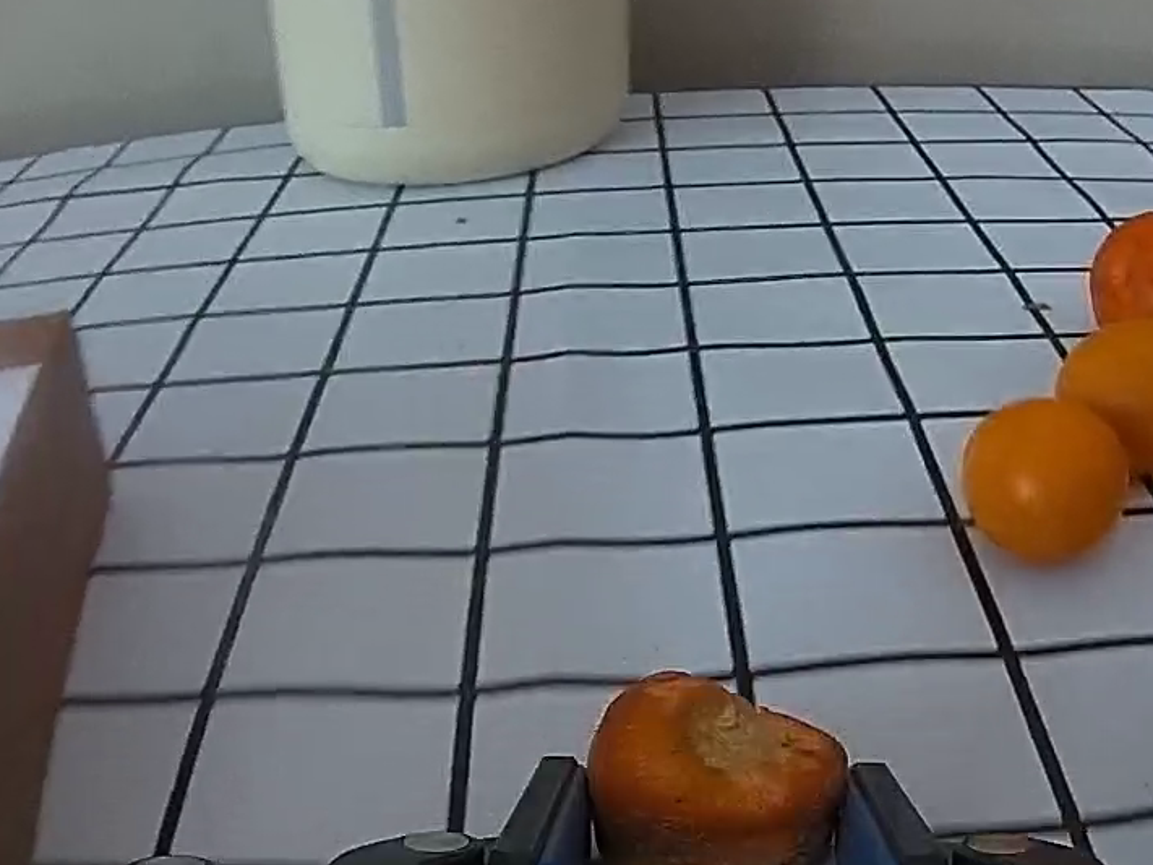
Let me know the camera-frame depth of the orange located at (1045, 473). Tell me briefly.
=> Roughly 0.218 m.
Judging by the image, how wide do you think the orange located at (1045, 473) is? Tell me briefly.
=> 0.031 m
